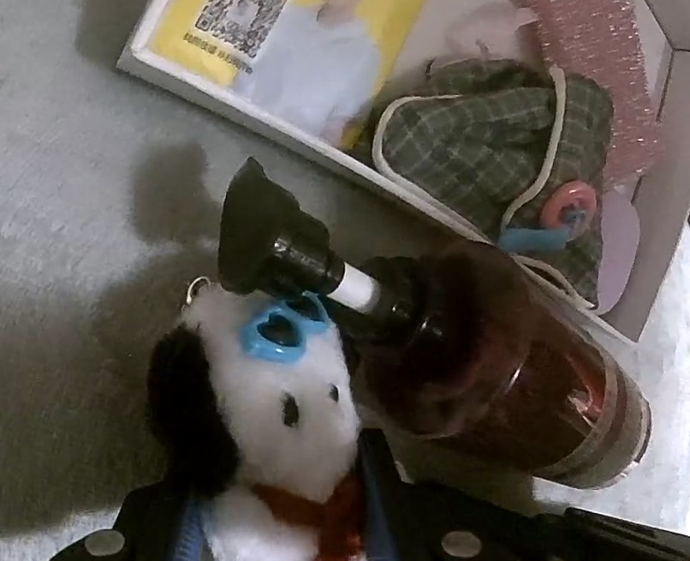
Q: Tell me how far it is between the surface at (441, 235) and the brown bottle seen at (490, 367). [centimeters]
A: 7.8 cm
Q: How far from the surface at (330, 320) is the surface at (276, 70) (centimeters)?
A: 7.1 cm
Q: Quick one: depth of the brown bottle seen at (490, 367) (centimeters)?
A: 12.0 cm
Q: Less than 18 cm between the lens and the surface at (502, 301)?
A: yes
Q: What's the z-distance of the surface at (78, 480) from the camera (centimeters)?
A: 9.6 cm
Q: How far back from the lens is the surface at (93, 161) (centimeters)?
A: 11.1 cm
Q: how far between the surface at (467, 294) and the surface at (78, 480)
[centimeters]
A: 10.0 cm
